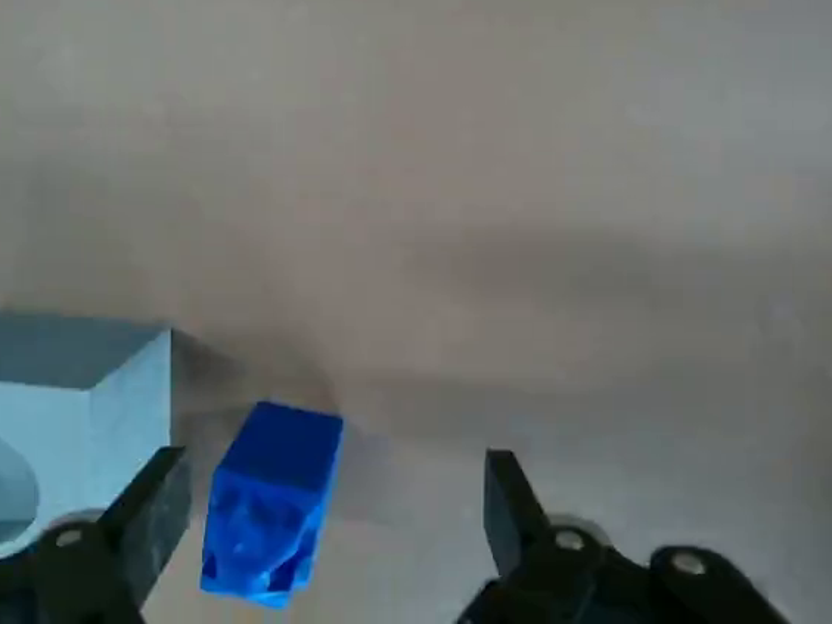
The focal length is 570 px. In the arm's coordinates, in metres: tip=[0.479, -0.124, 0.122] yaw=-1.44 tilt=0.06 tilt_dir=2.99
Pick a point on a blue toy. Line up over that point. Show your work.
Blue toy: pixel (273, 480)
Where the gripper would land: (361, 332)
Offset right in the picture: about -0.033 m
Offset up in the picture: about -0.042 m
Picture right, in the arm's axes = (cos(yaw), sin(yaw)) = (cos(-1.44), sin(-1.44)) = (0.130, -0.991)
Picture up, in the arm's axes = (-sin(yaw), cos(yaw)) = (0.991, 0.130)
Move = offset right * picture right + offset up * picture up = -0.033 * (0.130, -0.991) + (-0.042) * (0.991, 0.130) = (-0.046, 0.027) m
Target = tip + move = (0.479, -0.124) + (-0.046, 0.027) = (0.433, -0.097) m
Distance to move = sqrt((-0.046)^2 + 0.027^2) = 0.053 m
Lined up before the move (within 0.02 m)? 0.053 >= 0.02, so no
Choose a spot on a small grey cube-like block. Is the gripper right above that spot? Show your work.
Small grey cube-like block: pixel (31, 413)
Where the gripper would land: (361, 332)
Offset right in the picture: about -0.120 m
Offset up in the picture: about -0.010 m
Picture right, in the arm's axes = (cos(yaw), sin(yaw)) = (cos(-1.44), sin(-1.44)) = (0.130, -0.991)
Picture up, in the arm's axes = (-sin(yaw), cos(yaw)) = (0.991, 0.130)
Move = offset right * picture right + offset up * picture up = -0.120 * (0.130, -0.991) + (-0.010) * (0.991, 0.130) = (-0.026, 0.118) m
Target = tip + move = (0.479, -0.124) + (-0.026, 0.118) = (0.453, -0.006) m
Distance to move = sqrt((-0.026)^2 + 0.118^2) = 0.121 m
Lined up (within 0.02 m)? 0.121 >= 0.02, so no
